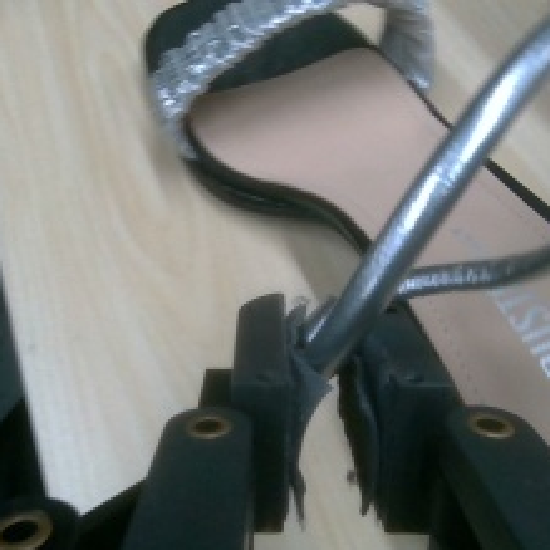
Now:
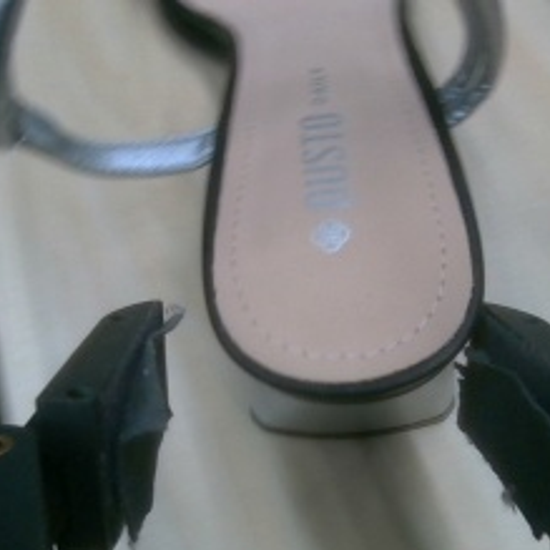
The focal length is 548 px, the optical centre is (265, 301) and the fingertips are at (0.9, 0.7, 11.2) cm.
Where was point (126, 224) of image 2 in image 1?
[173, 367]
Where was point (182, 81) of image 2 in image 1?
[228, 235]
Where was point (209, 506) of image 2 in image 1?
out of view
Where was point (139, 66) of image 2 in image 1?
[184, 217]
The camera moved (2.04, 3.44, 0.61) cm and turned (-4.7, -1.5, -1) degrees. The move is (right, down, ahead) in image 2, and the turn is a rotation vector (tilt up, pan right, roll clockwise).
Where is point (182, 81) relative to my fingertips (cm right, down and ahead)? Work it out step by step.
Match in image 1: (228, 235)
Lens distortion: small
Corrected for the turn = (228, 235) rotated by (4.7, 1.5, 1) degrees = (244, 188)
Shift in y = 188 - 81 = 107 px
Pixels from centre = 188 - 301 = -113 px
Depth = (focal length · move down - pixels from centre · move ahead) / shift = (548 · 3.44 - (-113) · 0.61) / 107 = (1885.12 - (-68.93)) / 107 = 1954.05 / 107 = 18.3 cm
Right of the camera = (x - centre x) · depth / focal length = (182 - 265) · 18.3 / 548 = -2.8 cm
Down from the camera = (y - centre y) · depth / focal length = (81 - 301) · 18.3 / 548 = -7.3 cm
From the fingertips = (right, down, depth) - fingertips = (-2.8, -7.3, 18.3) - (0.9, 0.7, 11.2) = (-3.7, -8.0, 7.1) cm
Would the fingertips close on that exact spot? no
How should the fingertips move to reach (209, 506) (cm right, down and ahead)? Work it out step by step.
Match in image 1: out of view, so can't triangulate
Depth ≈ 14.1 cm
Right of the camera = (x - centre x) · depth / focal length = (209 - 265) · 14.1 / 548 = -1.4 cm
Down from the camera = (y - centre y) · depth / focal length = (506 - 301) · 14.1 / 548 = 5.3 cm
From the fingertips = (right, down, depth) - fingertips = (-1.4, 5.3, 14.1) - (0.9, 0.7, 11.2) = (-2.3, 4.6, 2.9) cm
Would the fingertips close on that exact spot? no
